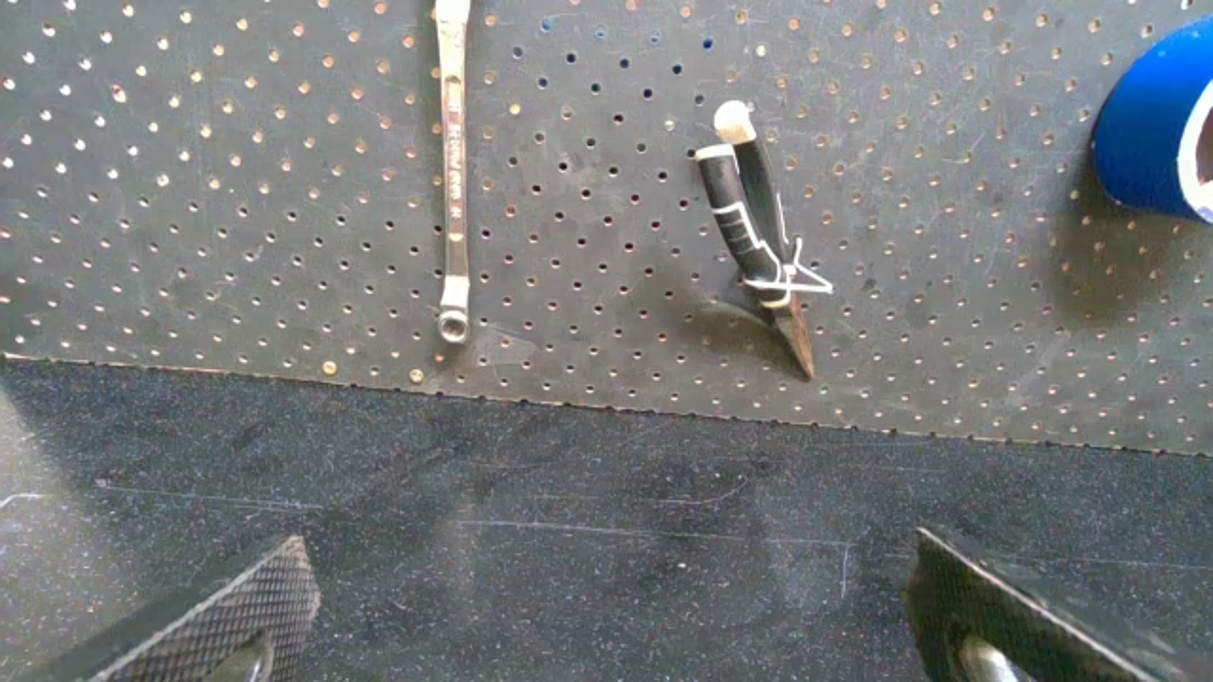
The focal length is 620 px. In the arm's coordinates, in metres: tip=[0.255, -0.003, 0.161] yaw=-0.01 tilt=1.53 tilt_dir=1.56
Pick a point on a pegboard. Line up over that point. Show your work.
Pegboard: pixel (226, 226)
Going straight down, the gripper lands: below the image
Offset right in the image ≈ -0.209 m
Offset up in the image ≈ 0.240 m
Image right, in the arm's axes = (cos(yaw), sin(yaw)) = (cos(-0.01), sin(-0.01)) = (1.000, -0.010)
Image up, in the arm's axes = (-sin(yaw), cos(yaw)) = (0.010, 1.000)
Move = offset right × image right + offset up × image up = -0.209 × (1.000, -0.010) + 0.240 × (0.010, 1.000) = (-0.207, 0.242) m
New position = tip + move = (0.255, -0.003) + (-0.207, 0.242) = (0.048, 0.239) m
Distance to move = √((-0.207)² + 0.242²) = 0.318 m
Lined up before moving (within 0.02 m)? 0.318 ≥ 0.02, so no
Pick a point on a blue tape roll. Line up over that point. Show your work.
Blue tape roll: pixel (1157, 124)
Going straight down, the gripper lands: below the image
Offset right in the image ≈ 0.240 m
Offset up in the image ≈ 0.243 m
Image right, in the arm's axes = (cos(yaw), sin(yaw)) = (cos(-0.01), sin(-0.01)) = (1.000, -0.010)
Image up, in the arm's axes = (-sin(yaw), cos(yaw)) = (0.010, 1.000)
Move = offset right × image right + offset up × image up = 0.240 × (1.000, -0.010) + 0.243 × (0.010, 1.000) = (0.242, 0.241) m
New position = tip + move = (0.255, -0.003) + (0.242, 0.241) = (0.497, 0.238) m
Distance to move = √(0.242² + 0.241²) = 0.342 m
Lined up before moving (within 0.02 m)? 0.342 ≥ 0.02, so no
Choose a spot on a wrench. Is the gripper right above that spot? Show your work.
Wrench: pixel (452, 171)
Going straight down, the gripper lands: below the image
Offset right in the image ≈ -0.086 m
Offset up in the image ≈ 0.240 m
Image right, in the arm's axes = (cos(yaw), sin(yaw)) = (cos(-0.01), sin(-0.01)) = (1.000, -0.010)
Image up, in the arm's axes = (-sin(yaw), cos(yaw)) = (0.010, 1.000)
Move = offset right × image right + offset up × image up = -0.086 × (1.000, -0.010) + 0.240 × (0.010, 1.000) = (-0.084, 0.241) m
New position = tip + move = (0.255, -0.003) + (-0.084, 0.241) = (0.171, 0.238) m
Distance to move = √((-0.084)² + 0.241²) = 0.255 m
Lined up (within 0.02 m)? 0.255 ≥ 0.02, so no
